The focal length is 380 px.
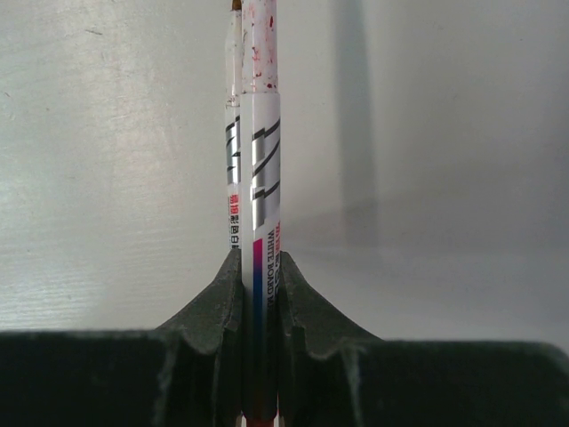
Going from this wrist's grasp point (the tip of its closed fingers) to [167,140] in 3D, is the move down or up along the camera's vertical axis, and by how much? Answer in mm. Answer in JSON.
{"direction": "up", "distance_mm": 45}

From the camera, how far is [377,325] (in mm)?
178

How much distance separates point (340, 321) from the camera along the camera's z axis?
8.3 cm

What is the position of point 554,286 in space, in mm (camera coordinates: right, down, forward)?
(113, 30, 164)

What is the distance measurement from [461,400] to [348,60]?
0.389ft

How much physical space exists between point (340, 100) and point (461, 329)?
118 mm

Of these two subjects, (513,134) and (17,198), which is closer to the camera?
(513,134)

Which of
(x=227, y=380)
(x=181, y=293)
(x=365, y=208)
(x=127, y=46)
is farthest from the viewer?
(x=181, y=293)

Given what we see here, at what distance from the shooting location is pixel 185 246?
0.165 m

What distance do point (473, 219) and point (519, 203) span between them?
0.056 feet

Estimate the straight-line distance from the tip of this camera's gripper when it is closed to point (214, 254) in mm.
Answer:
27

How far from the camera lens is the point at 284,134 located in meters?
0.141

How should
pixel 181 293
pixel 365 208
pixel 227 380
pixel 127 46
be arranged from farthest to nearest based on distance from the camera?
pixel 181 293 > pixel 365 208 > pixel 127 46 > pixel 227 380

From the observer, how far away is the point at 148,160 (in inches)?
5.84

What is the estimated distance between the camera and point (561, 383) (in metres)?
0.033

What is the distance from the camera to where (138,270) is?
6.77 inches

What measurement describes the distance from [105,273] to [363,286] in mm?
117

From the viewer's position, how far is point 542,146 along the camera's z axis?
139 mm

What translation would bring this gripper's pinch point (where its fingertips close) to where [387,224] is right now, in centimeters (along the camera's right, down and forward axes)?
(5.0, -1.3, 0.6)

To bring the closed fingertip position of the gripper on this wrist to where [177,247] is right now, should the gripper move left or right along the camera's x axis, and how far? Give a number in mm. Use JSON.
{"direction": "left", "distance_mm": 38}

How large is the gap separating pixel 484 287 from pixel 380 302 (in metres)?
0.044

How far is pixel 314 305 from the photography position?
9.3cm

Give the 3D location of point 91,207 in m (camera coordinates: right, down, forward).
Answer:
(-0.082, -0.002, 0.159)

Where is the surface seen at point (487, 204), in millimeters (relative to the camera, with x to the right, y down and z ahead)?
(77, -4, 150)

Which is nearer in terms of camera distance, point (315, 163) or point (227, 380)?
point (227, 380)

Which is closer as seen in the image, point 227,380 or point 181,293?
point 227,380

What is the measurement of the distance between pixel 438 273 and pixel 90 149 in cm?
15.1
